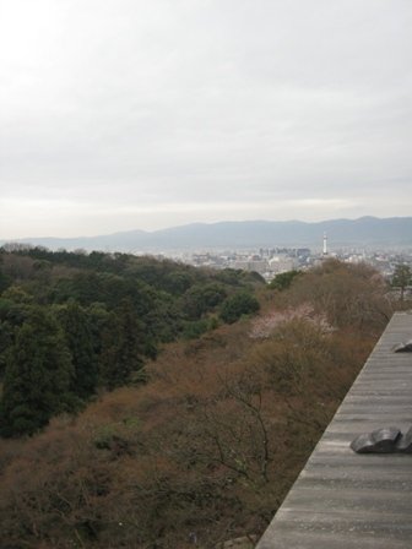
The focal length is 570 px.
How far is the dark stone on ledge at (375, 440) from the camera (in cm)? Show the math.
Edge pixels: (351, 442), (400, 439)
True span ≈ 25.8 cm
Span in the image = sqrt((400 - 351)^2 + (442 - 439)^2) = 49 px
Depth = focal length * true span / span in the image = 570 * 25.8 / 49 = 300.1 cm
